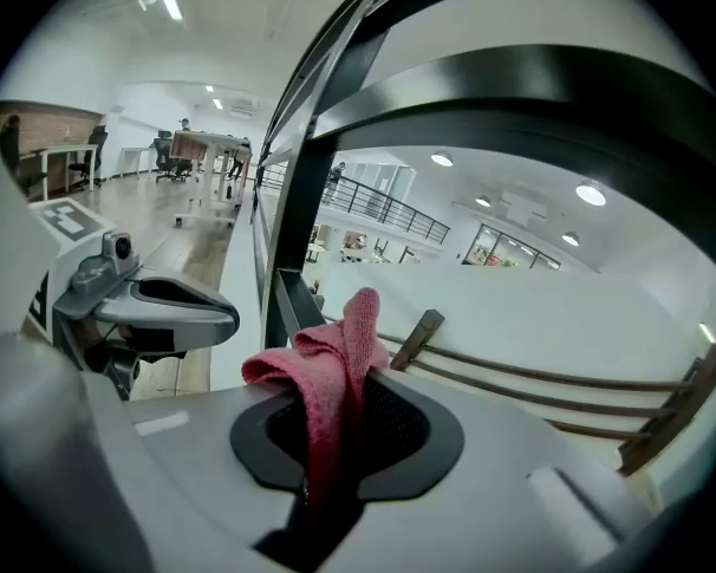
Give me the depth of the spot at (442, 340). Round it.
1.3 m
Give me the depth of the spot at (383, 222). Round it.
4.7 m
Give me the depth of the spot at (220, 320). Round it.
0.1 m
Give me the depth of the spot at (334, 258). Round it.
4.4 m
